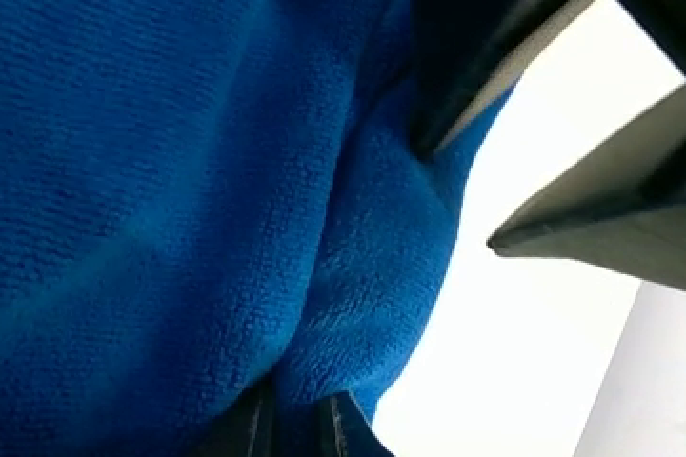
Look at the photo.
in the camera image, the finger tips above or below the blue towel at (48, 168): below
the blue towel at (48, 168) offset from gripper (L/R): 34 mm left
